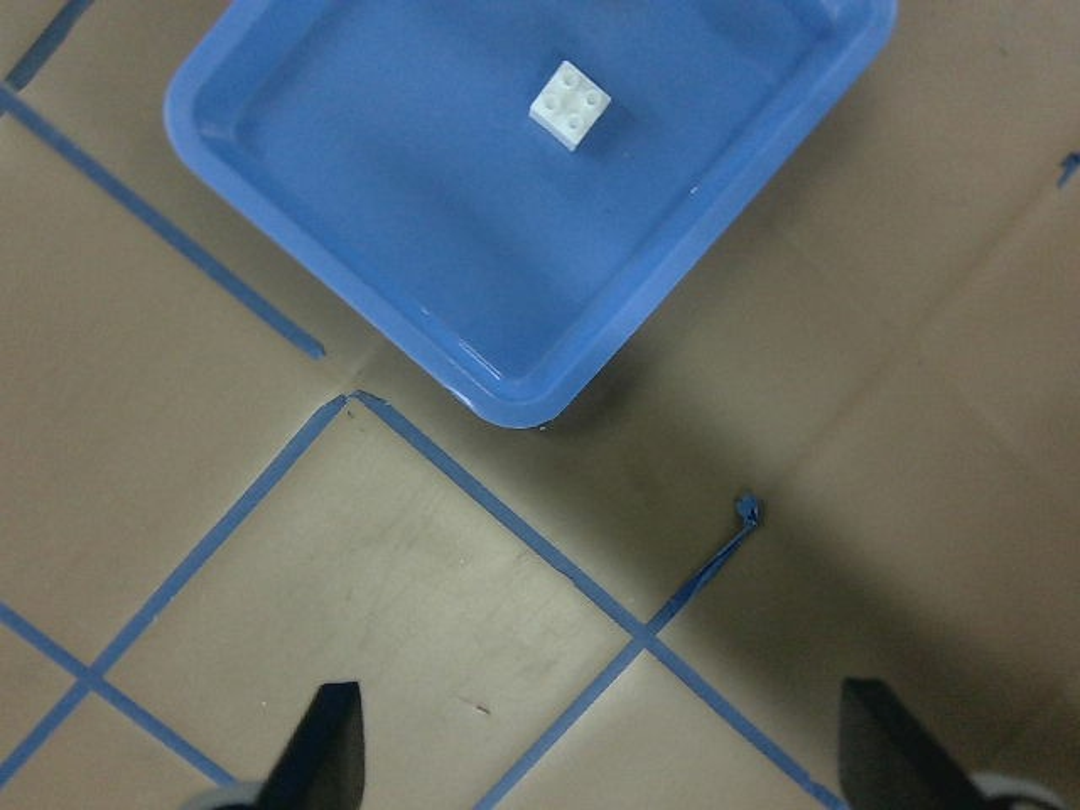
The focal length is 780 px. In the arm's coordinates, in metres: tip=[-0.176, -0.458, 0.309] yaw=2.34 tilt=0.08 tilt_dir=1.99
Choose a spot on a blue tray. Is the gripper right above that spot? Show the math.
Blue tray: at (365, 127)
Spot straight below the gripper: (528, 434)
Gap right in the image ~ -0.091 m
Gap up in the image ~ 0.179 m
Image right, in the arm's axes = (cos(yaw), sin(yaw)) = (cos(2.34), sin(2.34)) = (-0.696, 0.718)
Image up, in the arm's axes = (-sin(yaw), cos(yaw)) = (-0.718, -0.696)
Move = gap right * image right + gap up * image up = -0.091 * (-0.696, 0.718) + 0.179 * (-0.718, -0.696) = (-0.065, -0.190) m
New position = tip + move = (-0.176, -0.458) + (-0.065, -0.190) = (-0.241, -0.648) m
Distance to move = sqrt((-0.065)**2 + (-0.190)**2) = 0.201 m
Lined up (within 0.02 m)? 0.201 >= 0.02, so no
